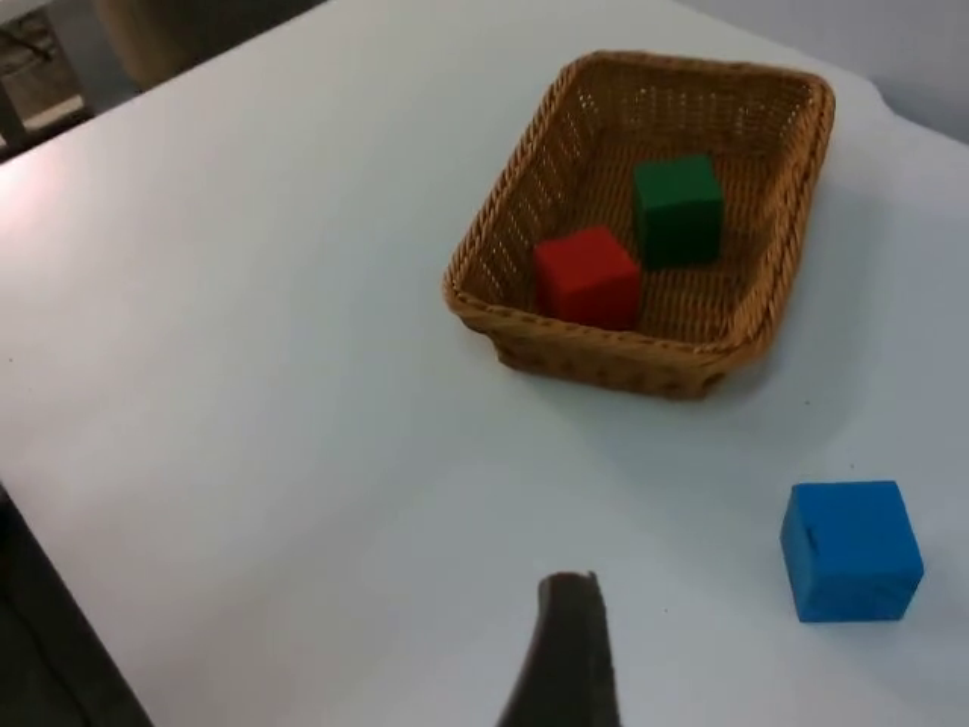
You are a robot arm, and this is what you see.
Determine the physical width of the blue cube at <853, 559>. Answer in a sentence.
The width of the blue cube at <853, 559> is 6.5 cm.

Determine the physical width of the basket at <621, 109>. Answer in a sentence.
The width of the basket at <621, 109> is 19.7 cm.

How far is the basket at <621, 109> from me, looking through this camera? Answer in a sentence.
Looking through the camera, the basket at <621, 109> is about 70.7 cm away.

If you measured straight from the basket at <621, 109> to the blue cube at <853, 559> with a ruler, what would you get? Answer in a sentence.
The estimated distance from the blue cube at <853, 559> to the basket at <621, 109> is 41.0 cm.

